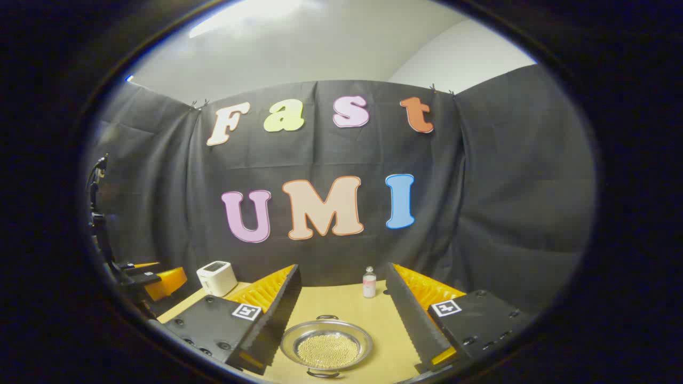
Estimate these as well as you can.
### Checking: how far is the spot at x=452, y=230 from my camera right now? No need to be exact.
0.86 meters

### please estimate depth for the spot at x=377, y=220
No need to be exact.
0.84 meters

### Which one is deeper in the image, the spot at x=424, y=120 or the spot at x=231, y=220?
the spot at x=424, y=120

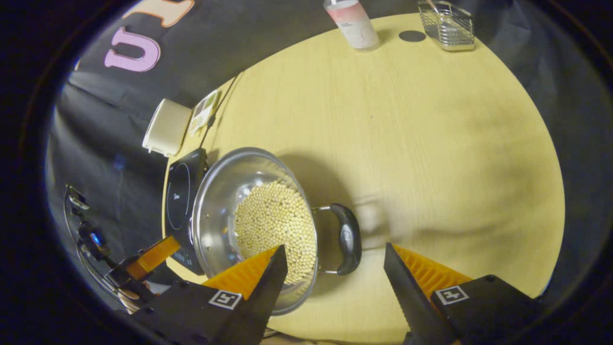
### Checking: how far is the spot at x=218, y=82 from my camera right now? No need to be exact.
0.58 meters

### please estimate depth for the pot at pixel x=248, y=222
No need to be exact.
0.32 meters

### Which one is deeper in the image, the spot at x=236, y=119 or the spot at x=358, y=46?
the spot at x=236, y=119

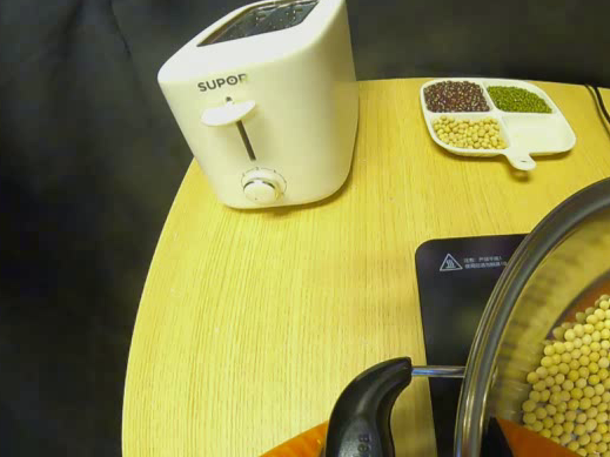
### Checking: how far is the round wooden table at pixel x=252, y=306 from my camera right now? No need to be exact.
0.29 meters

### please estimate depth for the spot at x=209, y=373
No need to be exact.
0.26 meters

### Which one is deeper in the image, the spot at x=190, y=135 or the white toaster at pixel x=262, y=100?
the spot at x=190, y=135

